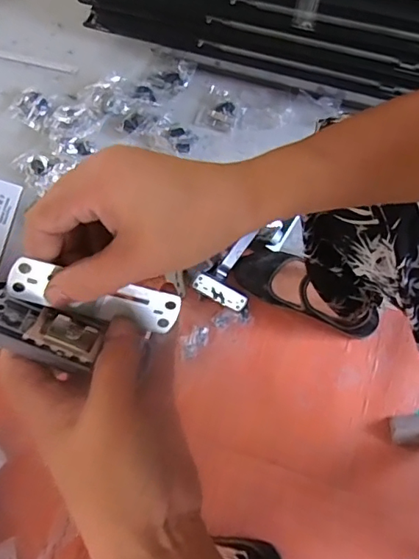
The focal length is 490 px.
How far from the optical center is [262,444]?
80.1 cm

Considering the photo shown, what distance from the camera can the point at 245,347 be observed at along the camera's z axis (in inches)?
33.39

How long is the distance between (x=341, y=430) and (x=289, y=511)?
135 millimetres

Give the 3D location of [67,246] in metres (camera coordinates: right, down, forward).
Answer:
(-0.080, -0.022, 0.299)

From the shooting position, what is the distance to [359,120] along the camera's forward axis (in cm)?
30.3

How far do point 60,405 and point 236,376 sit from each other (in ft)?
1.863

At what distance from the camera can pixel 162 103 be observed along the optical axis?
1061 millimetres

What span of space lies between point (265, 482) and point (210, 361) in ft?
0.622

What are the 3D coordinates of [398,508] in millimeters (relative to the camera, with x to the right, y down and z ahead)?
(283, 325, 774)

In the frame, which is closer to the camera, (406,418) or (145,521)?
(145,521)

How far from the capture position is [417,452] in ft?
2.598

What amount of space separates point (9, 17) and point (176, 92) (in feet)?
1.648

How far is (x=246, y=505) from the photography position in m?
0.775

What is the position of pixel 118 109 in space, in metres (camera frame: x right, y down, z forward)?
(-0.189, -0.368, 1.028)

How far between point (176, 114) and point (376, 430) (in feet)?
2.365

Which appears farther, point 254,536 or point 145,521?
point 254,536

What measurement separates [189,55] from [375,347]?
2.385ft

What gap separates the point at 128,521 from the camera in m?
0.253

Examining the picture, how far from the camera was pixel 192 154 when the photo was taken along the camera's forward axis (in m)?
1.040

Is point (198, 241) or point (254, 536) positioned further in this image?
point (254, 536)

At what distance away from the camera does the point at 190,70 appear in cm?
106.2
